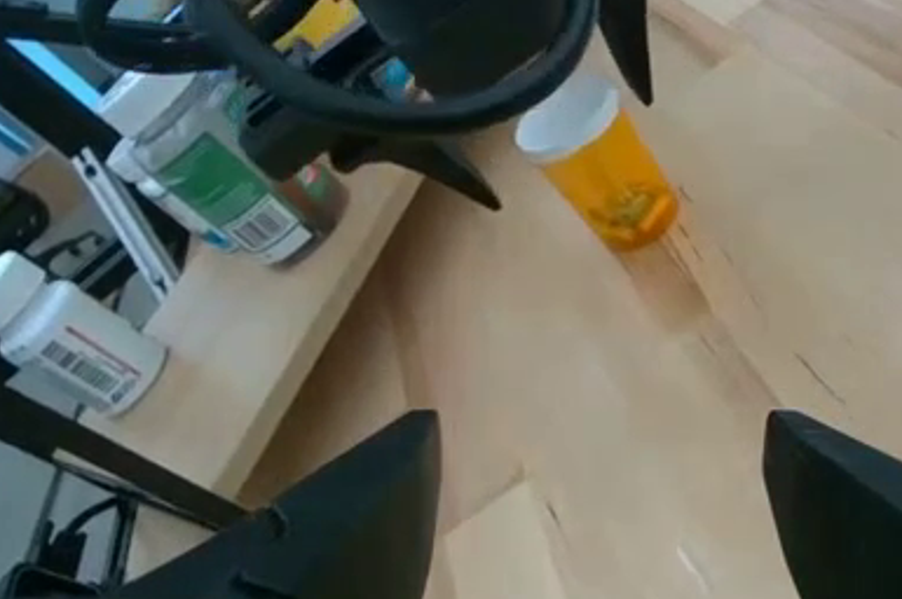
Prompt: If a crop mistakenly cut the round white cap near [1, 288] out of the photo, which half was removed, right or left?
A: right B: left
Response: B

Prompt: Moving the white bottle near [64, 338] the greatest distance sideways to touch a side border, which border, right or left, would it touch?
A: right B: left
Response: A

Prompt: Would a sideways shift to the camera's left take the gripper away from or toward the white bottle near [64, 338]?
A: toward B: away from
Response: A

